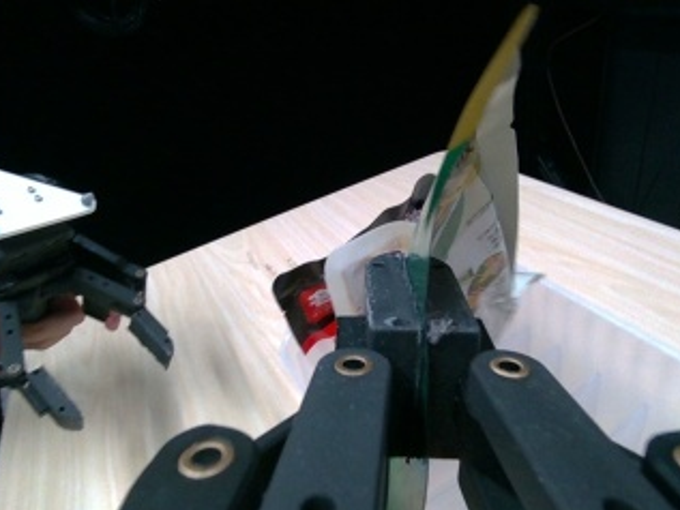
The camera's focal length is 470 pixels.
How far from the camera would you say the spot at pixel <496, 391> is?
2.5 in.
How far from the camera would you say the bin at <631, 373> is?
9.2 in.
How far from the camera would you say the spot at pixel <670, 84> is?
44.6 in.
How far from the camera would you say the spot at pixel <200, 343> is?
17.1 in.
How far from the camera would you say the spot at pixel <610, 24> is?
46.6 in.
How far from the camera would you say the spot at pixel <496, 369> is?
2.7 in.
